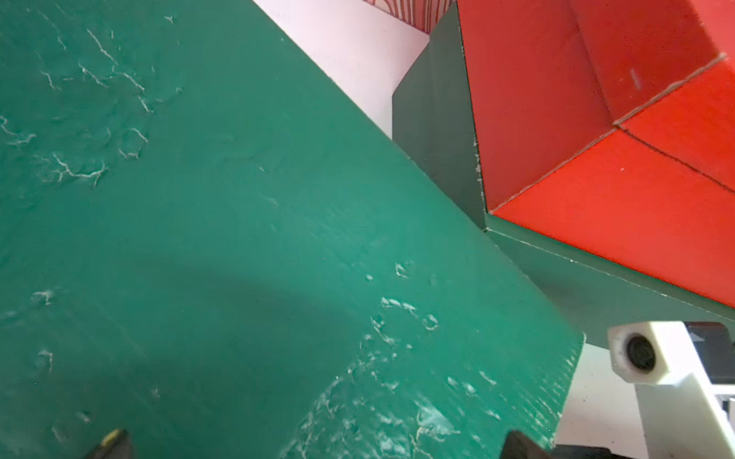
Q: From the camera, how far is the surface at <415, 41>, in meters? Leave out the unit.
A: 0.556
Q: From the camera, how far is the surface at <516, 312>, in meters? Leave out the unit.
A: 0.222
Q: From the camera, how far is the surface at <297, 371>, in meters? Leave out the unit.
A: 0.149
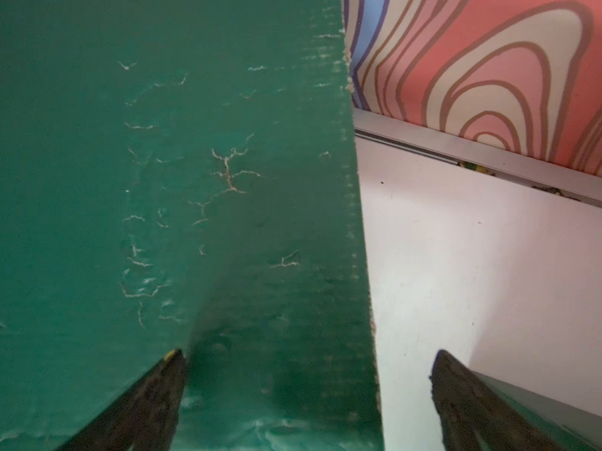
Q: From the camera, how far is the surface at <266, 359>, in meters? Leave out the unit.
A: 0.096
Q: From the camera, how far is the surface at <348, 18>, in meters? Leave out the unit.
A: 0.177
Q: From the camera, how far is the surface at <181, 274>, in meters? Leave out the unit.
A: 0.103
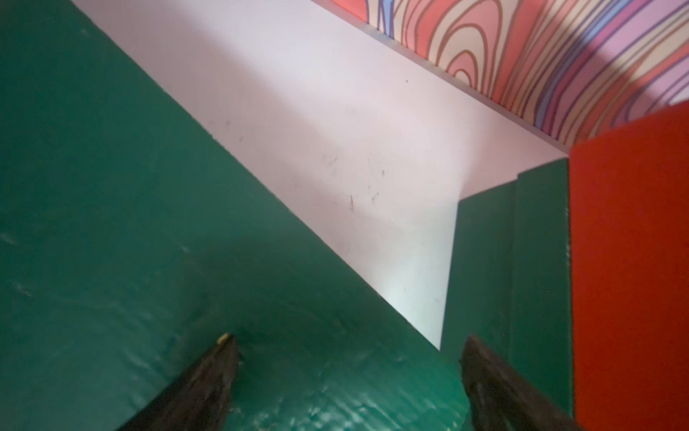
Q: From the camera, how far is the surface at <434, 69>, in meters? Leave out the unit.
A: 0.353
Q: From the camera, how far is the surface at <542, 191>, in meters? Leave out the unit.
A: 0.197
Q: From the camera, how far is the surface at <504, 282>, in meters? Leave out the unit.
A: 0.205
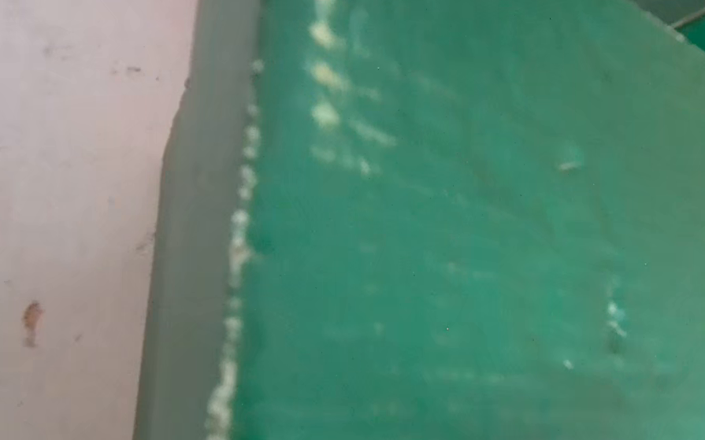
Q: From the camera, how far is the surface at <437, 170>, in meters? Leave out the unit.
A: 0.067
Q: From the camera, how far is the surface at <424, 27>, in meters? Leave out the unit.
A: 0.069
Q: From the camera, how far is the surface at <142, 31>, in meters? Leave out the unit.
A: 0.173
